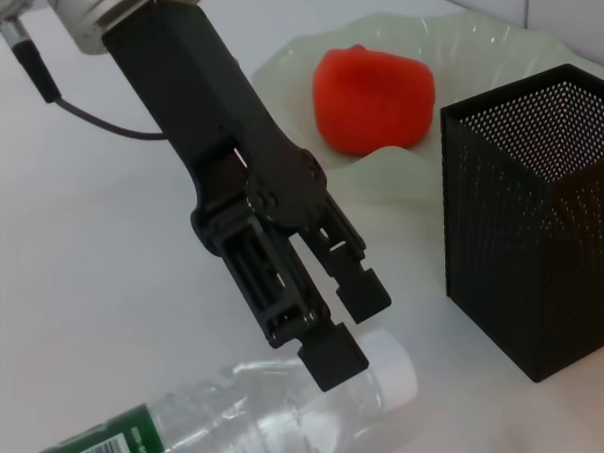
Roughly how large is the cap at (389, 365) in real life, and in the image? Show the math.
Real span ~ 3.0 cm
Edges: (375, 331), (406, 403)
Apparent span = sqrt((406 - 375)**2 + (403 - 331)**2) = 78 px
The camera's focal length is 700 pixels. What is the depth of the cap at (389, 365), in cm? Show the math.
Depth = focal length * real span / apparent span = 700 * 3.0 / 78 = 26.9 cm
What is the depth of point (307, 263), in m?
0.396
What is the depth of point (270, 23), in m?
0.702
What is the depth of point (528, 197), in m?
0.265
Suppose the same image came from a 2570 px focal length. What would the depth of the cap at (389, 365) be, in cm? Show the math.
Depth = focal length * real span / apparent span = 2570 * 3.0 / 78 = 98.8 cm
